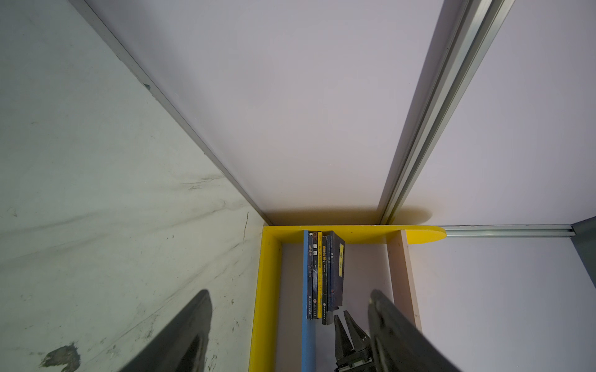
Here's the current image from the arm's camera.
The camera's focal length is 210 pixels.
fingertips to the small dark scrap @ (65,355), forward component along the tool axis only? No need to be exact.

4 centimetres

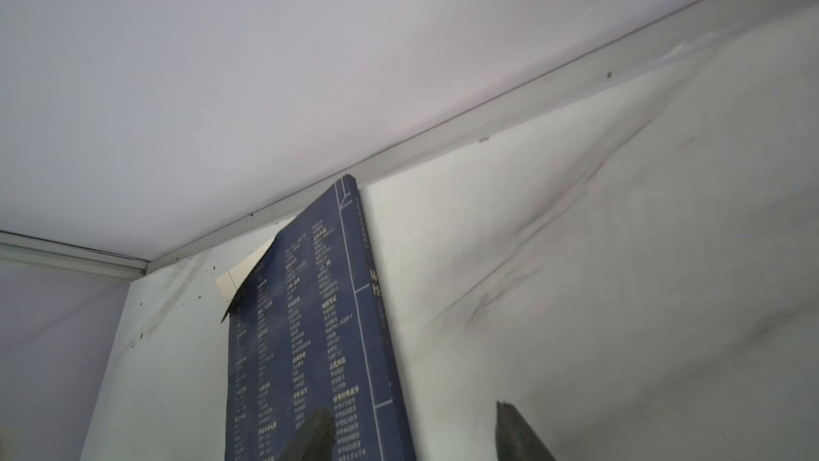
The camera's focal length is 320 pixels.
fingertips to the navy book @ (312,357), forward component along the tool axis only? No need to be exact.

6 centimetres

